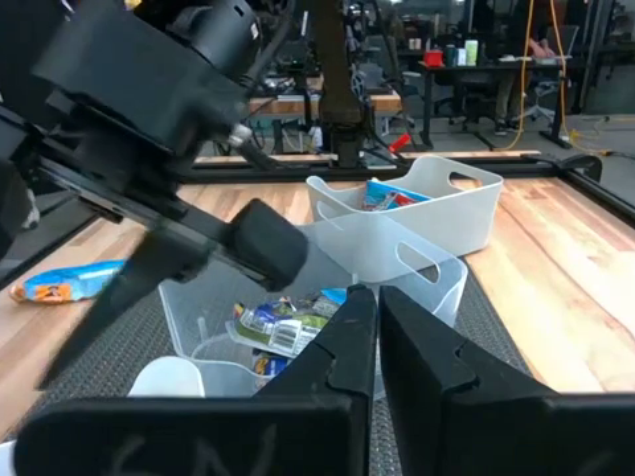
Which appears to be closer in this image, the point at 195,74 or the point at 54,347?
the point at 195,74

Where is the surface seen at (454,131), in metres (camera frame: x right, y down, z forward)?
(1.149, -0.892, 3.554)

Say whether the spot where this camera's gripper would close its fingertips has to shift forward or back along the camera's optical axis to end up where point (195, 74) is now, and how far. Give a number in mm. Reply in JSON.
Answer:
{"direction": "forward", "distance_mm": 53}

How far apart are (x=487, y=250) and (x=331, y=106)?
32.8 centimetres

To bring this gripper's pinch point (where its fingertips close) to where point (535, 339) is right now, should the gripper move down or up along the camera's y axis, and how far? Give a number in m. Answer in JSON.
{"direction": "down", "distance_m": 0.066}

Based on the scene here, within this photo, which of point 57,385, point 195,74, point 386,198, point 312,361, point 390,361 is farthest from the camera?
point 386,198

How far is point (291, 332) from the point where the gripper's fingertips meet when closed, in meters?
0.197

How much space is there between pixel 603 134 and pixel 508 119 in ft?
2.925

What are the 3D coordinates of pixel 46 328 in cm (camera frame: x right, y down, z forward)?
(-24.1, 8.1, 40.0)

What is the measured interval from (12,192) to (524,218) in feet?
1.866

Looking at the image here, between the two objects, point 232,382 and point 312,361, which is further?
point 232,382

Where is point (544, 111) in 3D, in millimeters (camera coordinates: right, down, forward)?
(1807, -1006, 3319)

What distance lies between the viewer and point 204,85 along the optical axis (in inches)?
6.43

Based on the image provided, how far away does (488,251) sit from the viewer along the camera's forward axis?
1.618 ft

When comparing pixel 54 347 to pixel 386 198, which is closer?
pixel 54 347

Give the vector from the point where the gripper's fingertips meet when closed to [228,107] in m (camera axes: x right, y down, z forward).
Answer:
(-0.051, -0.068, 0.059)

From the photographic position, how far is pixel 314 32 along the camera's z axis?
570 mm

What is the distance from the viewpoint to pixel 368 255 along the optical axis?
15.75 inches

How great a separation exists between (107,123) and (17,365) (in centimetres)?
27.7

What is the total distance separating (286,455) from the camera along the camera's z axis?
0.035 meters

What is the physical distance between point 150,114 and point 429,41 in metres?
3.317

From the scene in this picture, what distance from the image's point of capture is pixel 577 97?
3.373 metres

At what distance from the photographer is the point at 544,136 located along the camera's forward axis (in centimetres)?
345.6

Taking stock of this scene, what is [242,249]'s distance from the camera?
0.654 feet

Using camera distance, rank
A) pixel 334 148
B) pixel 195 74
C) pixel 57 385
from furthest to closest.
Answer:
1. pixel 334 148
2. pixel 57 385
3. pixel 195 74

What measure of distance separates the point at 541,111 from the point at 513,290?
135.45 inches

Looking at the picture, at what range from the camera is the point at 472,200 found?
0.426m
